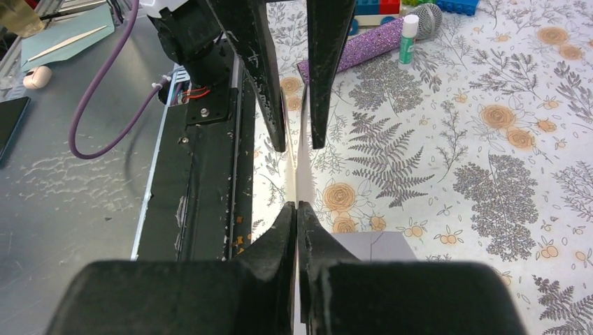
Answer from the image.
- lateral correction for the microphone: Right by 0.118 m
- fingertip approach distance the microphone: 0.367 m
